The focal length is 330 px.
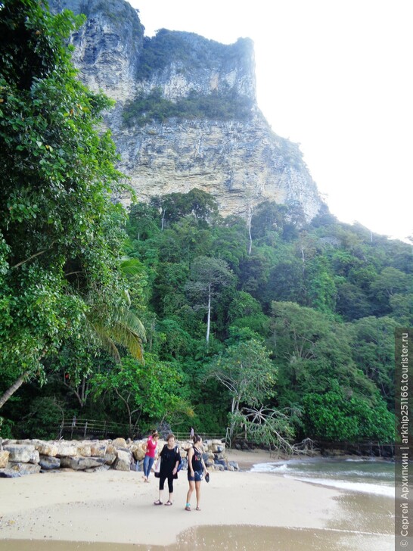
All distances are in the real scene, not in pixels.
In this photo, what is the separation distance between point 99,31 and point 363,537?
59396 mm

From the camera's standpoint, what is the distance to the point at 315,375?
63.6ft

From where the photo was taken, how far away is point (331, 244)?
38.2m

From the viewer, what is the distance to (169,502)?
4727 millimetres

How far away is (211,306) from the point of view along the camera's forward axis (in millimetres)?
25984

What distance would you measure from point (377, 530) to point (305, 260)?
28.2 m

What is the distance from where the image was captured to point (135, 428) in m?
14.2

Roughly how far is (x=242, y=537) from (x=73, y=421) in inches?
451

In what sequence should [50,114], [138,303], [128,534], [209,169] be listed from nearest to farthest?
[128,534] < [50,114] < [138,303] < [209,169]

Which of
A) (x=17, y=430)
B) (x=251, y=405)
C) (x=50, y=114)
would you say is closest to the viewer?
(x=50, y=114)

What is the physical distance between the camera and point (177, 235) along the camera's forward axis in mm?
31375

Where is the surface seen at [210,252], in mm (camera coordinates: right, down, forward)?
(380, -2108, 29969)

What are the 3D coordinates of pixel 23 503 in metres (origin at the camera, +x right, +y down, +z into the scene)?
(-2.37, 2.94, 4.23)

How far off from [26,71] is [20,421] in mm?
13238

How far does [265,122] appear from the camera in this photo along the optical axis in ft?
164

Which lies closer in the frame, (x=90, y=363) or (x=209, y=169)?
(x=90, y=363)

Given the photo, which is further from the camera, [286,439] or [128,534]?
[286,439]

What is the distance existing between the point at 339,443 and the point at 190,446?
697 inches

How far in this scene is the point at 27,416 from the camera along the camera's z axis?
1309cm

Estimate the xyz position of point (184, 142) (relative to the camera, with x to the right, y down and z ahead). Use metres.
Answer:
(-3.15, -18.72, 46.25)

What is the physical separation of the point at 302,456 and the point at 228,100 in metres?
49.5

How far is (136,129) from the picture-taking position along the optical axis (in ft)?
151

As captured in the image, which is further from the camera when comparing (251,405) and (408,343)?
(408,343)
